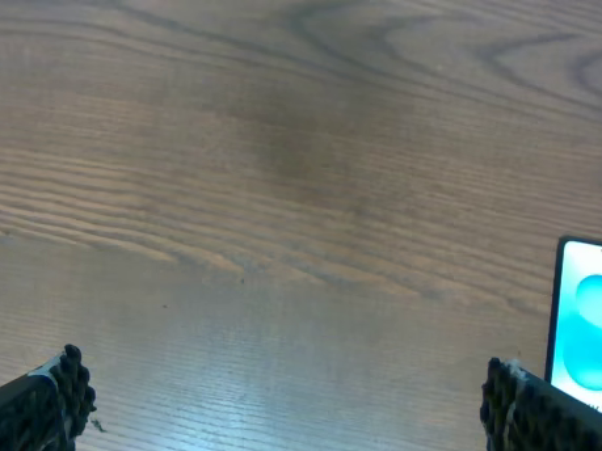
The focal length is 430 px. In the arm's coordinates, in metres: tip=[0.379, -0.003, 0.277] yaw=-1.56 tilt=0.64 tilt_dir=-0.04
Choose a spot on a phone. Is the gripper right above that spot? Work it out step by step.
Phone: at (596, 307)
Where the gripper would land: (272, 332)
Error right in the picture ≈ 0.288 m
Error up in the picture ≈ 0.025 m
Picture right, in the arm's axes = (cos(yaw), sin(yaw)) = (cos(-1.56), sin(-1.56)) = (0.011, -1.000)
Picture up, in the arm's axes = (-sin(yaw), cos(yaw)) = (1.000, 0.011)
Move = error right · picture right + error up · picture up = 0.288 · (0.011, -1.000) + 0.025 · (1.000, 0.011) = (0.028, -0.288) m
Goal = tip + move = (0.379, -0.003) + (0.028, -0.288) = (0.407, -0.291) m
Distance to move = √(0.028² + (-0.288)²) = 0.289 m
Lined up (within 0.02 m)? 0.289 ≥ 0.02, so no
